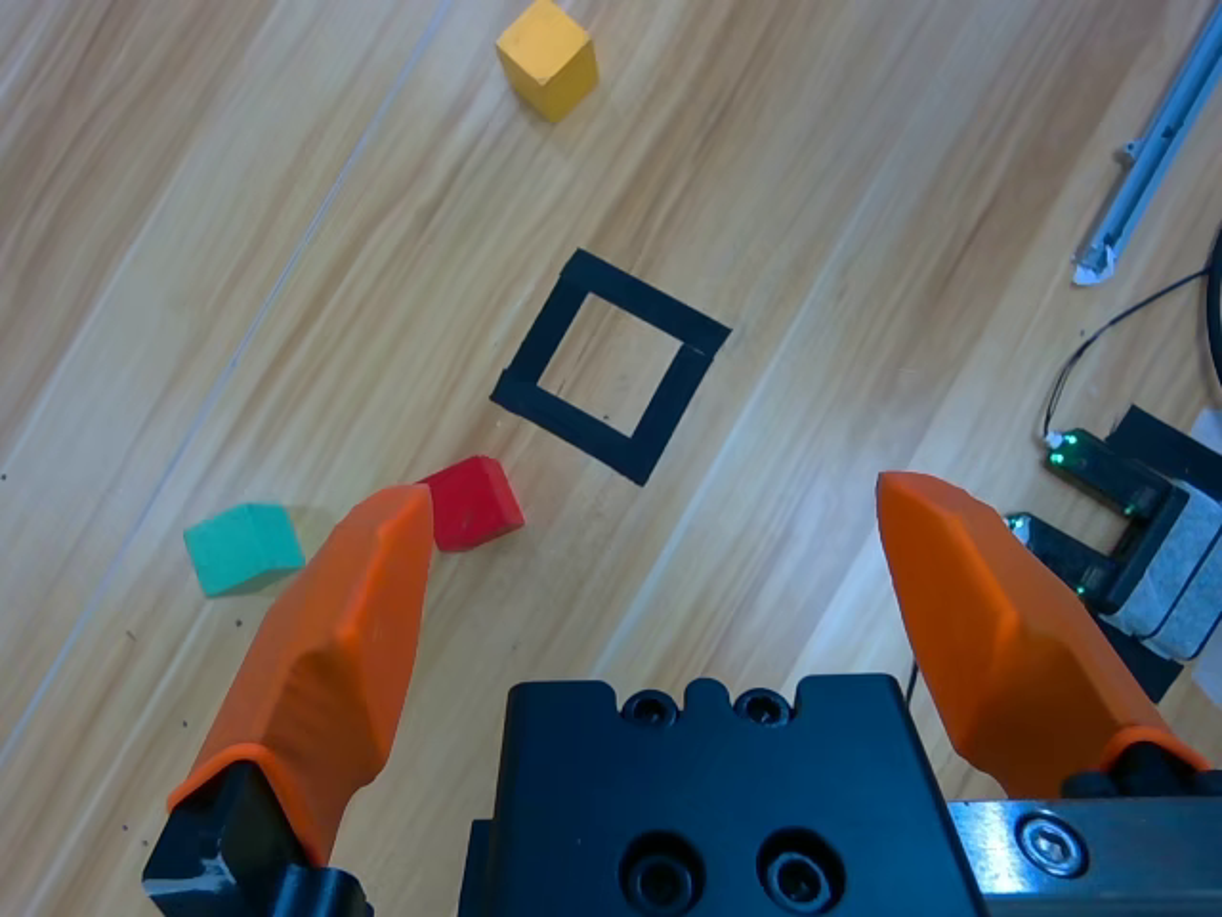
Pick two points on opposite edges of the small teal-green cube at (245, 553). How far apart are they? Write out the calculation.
Real size: about 4.5 cm
Endpoints: (230, 510), (258, 587)
Size in pixels = sqrt((258 - 230)^2 + (587 - 510)^2) = 82 px
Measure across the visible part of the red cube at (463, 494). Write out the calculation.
Real size: about 4.3 cm
Endpoints: (452, 467), (485, 542)
Size in pixels = sqrt((485 - 452)^2 + (542 - 467)^2) = 82 px
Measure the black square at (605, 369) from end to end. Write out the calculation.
Real size: about 10.1 cm
Endpoints: (567, 440), (652, 286)
Size in pixels = sqrt((652 - 567)^2 + (440 - 286)^2) = 176 px
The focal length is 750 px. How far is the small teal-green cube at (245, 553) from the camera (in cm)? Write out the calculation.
Depth = focal length * real size / size in pixels = 750 * 4.5 / 82 = 41.2 cm
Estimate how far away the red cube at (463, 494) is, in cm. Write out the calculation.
Depth = focal length * real size / size in pixels = 750 * 4.3 / 82 = 39.3 cm
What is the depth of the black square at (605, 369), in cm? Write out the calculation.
Depth = focal length * real size / size in pixels = 750 * 10.1 / 176 = 43.0 cm
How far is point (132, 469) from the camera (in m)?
0.46
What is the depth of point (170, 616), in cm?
44.8
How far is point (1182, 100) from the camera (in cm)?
40.2
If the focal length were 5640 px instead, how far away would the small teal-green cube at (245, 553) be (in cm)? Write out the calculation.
Depth = focal length * real size / size in pixels = 5640 * 4.5 / 82 = 309.5 cm
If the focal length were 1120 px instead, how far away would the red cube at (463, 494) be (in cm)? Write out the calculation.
Depth = focal length * real size / size in pixels = 1120 * 4.3 / 82 = 58.7 cm
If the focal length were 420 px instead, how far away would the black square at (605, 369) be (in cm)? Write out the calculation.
Depth = focal length * real size / size in pixels = 420 * 10.1 / 176 = 24.1 cm
